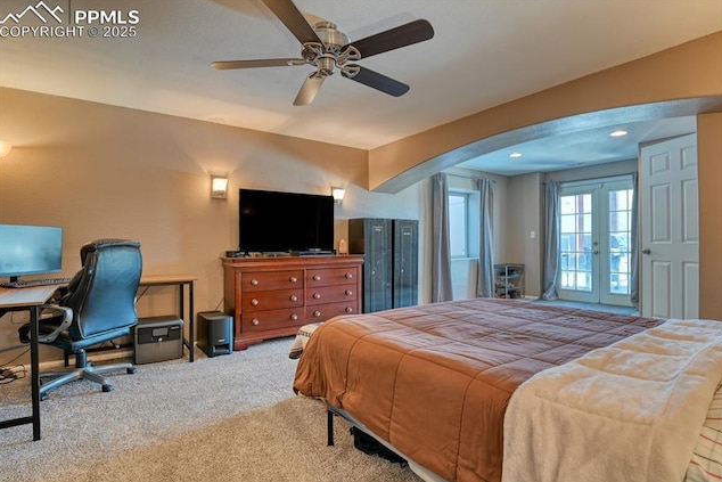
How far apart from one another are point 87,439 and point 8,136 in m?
2.76

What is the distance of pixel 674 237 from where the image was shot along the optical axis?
363cm

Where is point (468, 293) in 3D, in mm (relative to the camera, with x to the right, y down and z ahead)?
(1959, 954, 6499)

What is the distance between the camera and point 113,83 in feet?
9.96

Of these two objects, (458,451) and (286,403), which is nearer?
(458,451)

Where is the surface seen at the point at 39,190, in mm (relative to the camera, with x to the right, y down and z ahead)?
(-2873, -447, 3192)

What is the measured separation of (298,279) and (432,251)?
258 cm

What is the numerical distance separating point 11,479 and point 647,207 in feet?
18.0

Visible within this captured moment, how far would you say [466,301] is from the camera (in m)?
2.73

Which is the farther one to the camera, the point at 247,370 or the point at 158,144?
the point at 158,144

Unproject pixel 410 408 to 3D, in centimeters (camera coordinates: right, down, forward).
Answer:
(19, 63, 134)

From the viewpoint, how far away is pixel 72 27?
2307 mm

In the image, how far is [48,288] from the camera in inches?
102

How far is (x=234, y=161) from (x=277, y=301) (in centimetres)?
171

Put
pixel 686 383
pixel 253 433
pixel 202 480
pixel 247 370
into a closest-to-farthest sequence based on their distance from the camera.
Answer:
1. pixel 686 383
2. pixel 202 480
3. pixel 253 433
4. pixel 247 370

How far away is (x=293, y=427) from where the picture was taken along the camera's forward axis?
2129 millimetres

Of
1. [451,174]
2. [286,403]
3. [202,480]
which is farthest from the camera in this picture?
[451,174]

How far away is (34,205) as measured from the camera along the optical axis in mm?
3175

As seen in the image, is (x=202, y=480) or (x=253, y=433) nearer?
(x=202, y=480)

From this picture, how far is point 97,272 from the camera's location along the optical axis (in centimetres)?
251

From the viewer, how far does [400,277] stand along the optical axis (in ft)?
16.9

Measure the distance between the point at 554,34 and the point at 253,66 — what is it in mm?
1956

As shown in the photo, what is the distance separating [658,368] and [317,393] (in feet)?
4.73
